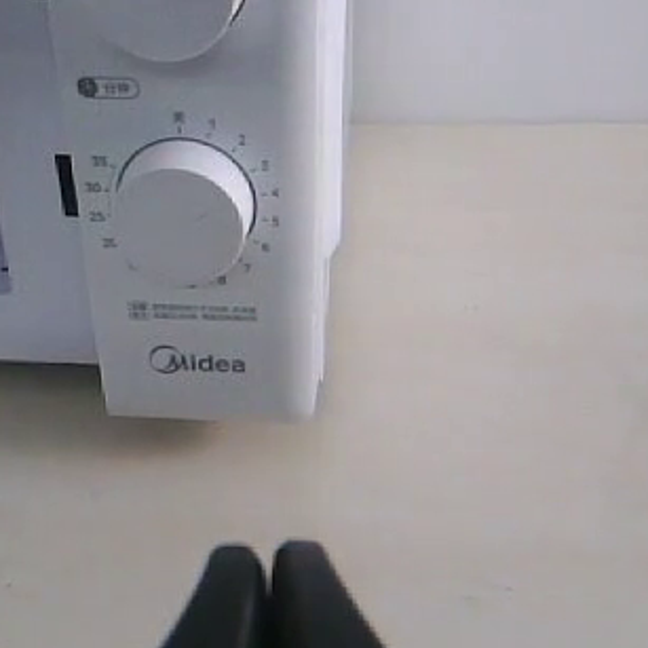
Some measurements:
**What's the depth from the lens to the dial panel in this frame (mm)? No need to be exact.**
About 325 millimetres.

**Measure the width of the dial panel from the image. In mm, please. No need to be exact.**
About 44 millimetres.

